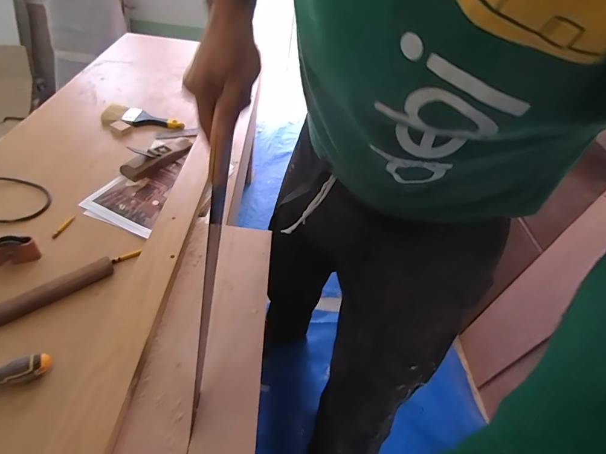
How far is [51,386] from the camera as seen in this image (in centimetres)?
43.8

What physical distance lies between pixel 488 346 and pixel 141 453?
3.828 ft

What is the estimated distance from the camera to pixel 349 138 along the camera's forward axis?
310mm

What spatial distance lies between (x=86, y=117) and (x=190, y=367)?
80.8cm

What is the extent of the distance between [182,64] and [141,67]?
15.5cm

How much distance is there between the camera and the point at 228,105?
0.364 meters

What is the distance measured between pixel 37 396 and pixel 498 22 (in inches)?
23.91

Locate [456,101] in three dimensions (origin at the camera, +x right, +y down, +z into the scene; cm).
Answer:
(7.4, -6.2, 17.9)

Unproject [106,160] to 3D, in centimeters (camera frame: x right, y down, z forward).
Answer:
(-48.6, -16.3, 79.8)

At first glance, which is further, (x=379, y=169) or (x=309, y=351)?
(x=309, y=351)

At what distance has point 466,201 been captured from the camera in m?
0.392

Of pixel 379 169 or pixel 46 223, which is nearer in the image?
pixel 379 169

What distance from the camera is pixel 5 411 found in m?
0.417

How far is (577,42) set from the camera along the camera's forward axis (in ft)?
0.411

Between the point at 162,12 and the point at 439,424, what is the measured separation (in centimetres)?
234.2

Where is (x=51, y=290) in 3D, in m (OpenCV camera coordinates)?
(-0.415, 0.105, 0.524)

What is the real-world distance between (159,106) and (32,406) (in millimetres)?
848

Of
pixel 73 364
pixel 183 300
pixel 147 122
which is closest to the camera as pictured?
pixel 73 364

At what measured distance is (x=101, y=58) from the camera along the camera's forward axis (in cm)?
117.7

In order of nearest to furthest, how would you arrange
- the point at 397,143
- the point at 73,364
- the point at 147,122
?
the point at 397,143 → the point at 73,364 → the point at 147,122

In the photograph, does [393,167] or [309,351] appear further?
[309,351]

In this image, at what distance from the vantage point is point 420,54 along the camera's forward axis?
6.71 inches

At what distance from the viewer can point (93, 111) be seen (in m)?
0.939
